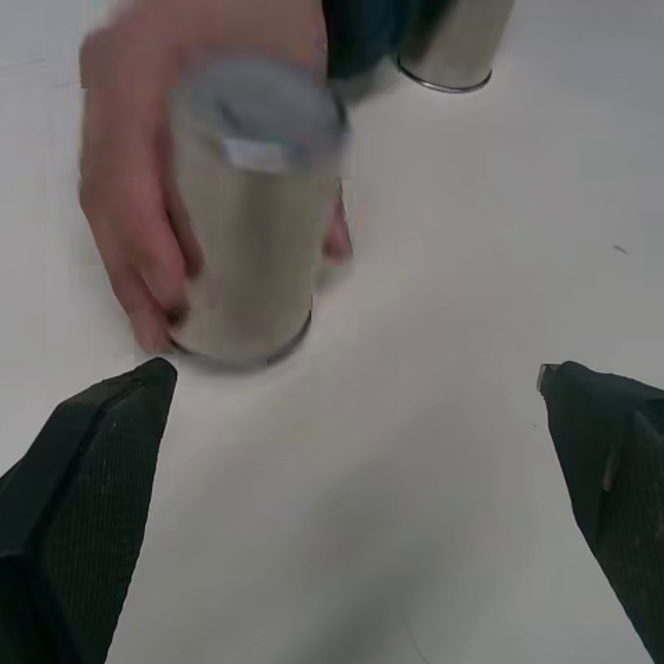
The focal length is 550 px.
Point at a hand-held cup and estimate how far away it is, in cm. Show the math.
Pixel: (249, 235)
Endpoints: (187, 211), (332, 211)
Span in the image = 332 − 187 = 145 px
True span ≈ 4.1 cm
Depth = focal length × true span / span in the image = 550 × 4.1 / 145 = 15.6 cm
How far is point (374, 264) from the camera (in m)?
0.23
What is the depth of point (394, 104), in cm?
28.5
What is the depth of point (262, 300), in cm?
17.1
